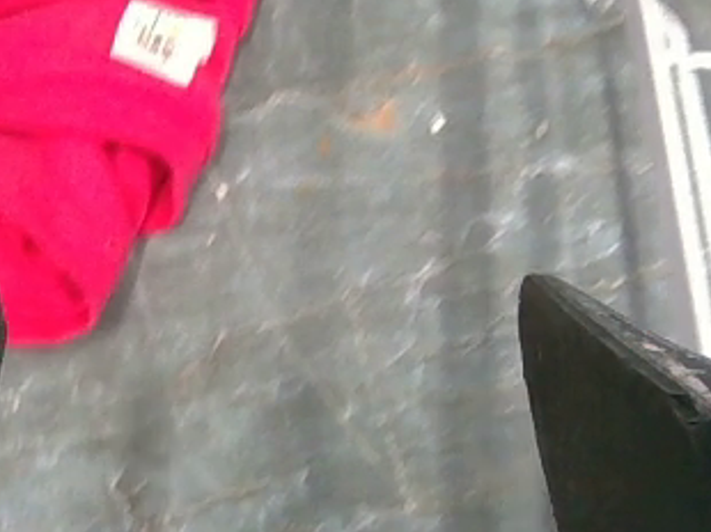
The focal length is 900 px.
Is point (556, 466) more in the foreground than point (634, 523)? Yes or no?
no
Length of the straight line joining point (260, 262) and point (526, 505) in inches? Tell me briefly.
Just about 3.8 in.
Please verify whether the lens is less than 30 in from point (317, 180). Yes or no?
yes
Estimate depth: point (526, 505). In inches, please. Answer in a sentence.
The camera is 9.4 in from point (526, 505).
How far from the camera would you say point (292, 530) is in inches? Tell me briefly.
Maybe 9.1 in.
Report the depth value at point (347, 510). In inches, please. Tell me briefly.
Roughly 9.2 in from the viewpoint.
